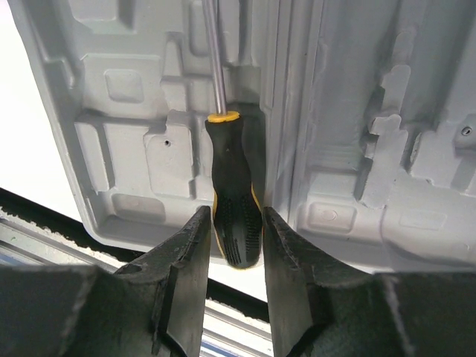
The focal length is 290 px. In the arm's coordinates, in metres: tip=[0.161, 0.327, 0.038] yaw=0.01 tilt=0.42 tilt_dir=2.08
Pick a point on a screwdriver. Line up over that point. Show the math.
Screwdriver: pixel (236, 212)
Where the gripper would land: (236, 211)
Offset right in the picture ≈ 0.002 m
Offset up in the picture ≈ 0.006 m
Picture right, in the arm's axes = (cos(yaw), sin(yaw)) = (cos(0.01), sin(0.01)) = (1.000, 0.010)
Picture up, in the arm's axes = (-sin(yaw), cos(yaw)) = (-0.010, 1.000)
Move = offset right × picture right + offset up × picture up = 0.002 × (1.000, 0.010) + 0.006 × (-0.010, 1.000) = (0.002, 0.006) m
Target = tip + move = (0.161, 0.327) + (0.002, 0.006) = (0.163, 0.333) m
Length of the move = √(0.002² + 0.006²) = 0.006 m
Lined up before the move (within 0.02 m)? 0.006 < 0.02, so yes
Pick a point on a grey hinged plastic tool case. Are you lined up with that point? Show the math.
Grey hinged plastic tool case: pixel (361, 85)
Where the gripper would land: (236, 211)
Offset right in the picture ≈ 0.052 m
Offset up in the picture ≈ 0.060 m
Picture right, in the arm's axes = (cos(yaw), sin(yaw)) = (cos(0.01), sin(0.01)) = (1.000, 0.010)
Picture up, in the arm's axes = (-sin(yaw), cos(yaw)) = (-0.010, 1.000)
Move = offset right × picture right + offset up × picture up = 0.052 × (1.000, 0.010) + 0.060 × (-0.010, 1.000) = (0.051, 0.061) m
Target = tip + move = (0.161, 0.327) + (0.051, 0.061) = (0.212, 0.388) m
Length of the move = √(0.051² + 0.061²) = 0.080 m
Lined up (within 0.02 m)? 0.080 ≥ 0.02, so no
